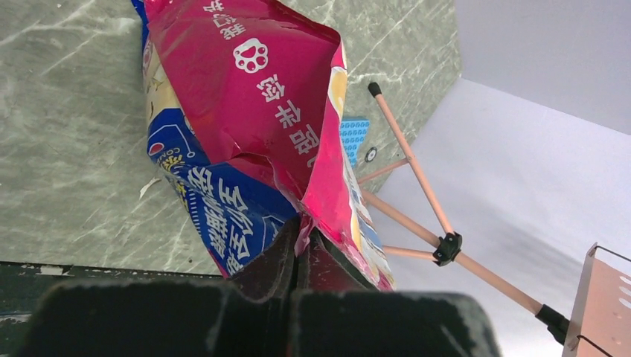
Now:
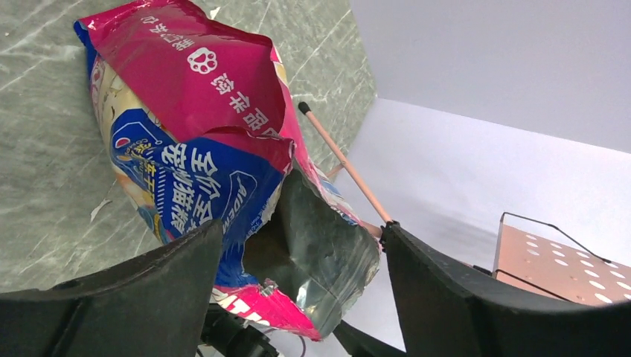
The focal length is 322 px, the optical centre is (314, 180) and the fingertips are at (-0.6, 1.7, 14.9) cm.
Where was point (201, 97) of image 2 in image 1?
[242, 105]
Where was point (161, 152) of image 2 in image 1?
[187, 175]
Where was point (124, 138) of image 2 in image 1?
[159, 143]
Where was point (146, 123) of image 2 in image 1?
[182, 126]
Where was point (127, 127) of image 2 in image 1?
[163, 130]
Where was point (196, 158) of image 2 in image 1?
[224, 191]
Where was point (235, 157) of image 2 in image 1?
[268, 199]
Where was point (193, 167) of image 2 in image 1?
[221, 199]
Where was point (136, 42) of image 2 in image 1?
[185, 22]
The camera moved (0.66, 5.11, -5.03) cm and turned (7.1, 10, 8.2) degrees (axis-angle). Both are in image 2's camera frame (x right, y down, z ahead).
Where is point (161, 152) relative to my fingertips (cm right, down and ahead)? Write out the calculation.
Match in image 1: (187, 175)
Lens distortion: small
Corrected for the turn = (187, 175) rotated by (-7.1, -10, -8.2) degrees = (119, 241)
Disparity in y = 241 - 152 = 89 px
Pixels from centre = 241 - 180 = 61 px
Depth = (focal length * move down - pixels from centre * move ahead) / disparity = (322 * 5.11 - 61 * (-5.03)) / 89 = (1645.42 - (-306.83)) / 89 = 1952.25 / 89 = 21.9 cm
Right of the camera = (x - centre x) * depth / focal length = (161 - 314) * 21.9 / 322 = -10.4 cm
Down from the camera = (y - centre y) * depth / focal length = (152 - 180) * 21.9 / 322 = -1.9 cm
From the fingertips = (right, down, depth) - fingertips = (-10.4, -1.9, 21.9) - (-0.6, 1.7, 14.9) = (-9.8, -3.6, 7.0) cm
Is that point where the fingertips would close? no
